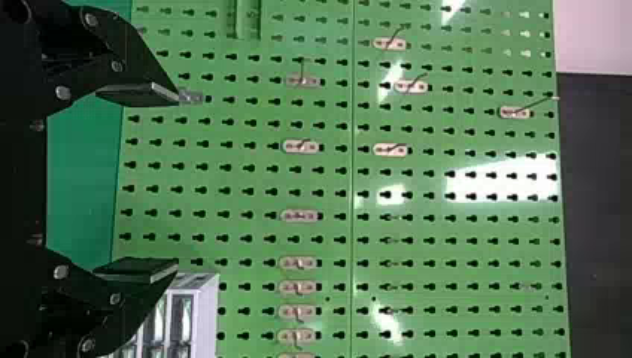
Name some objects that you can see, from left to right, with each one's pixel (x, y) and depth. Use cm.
white box: [184, 324]; 49.7 cm
metal pegboard hook: [301, 79]; 69.0 cm
green pegboard: [352, 178]; 68.0 cm

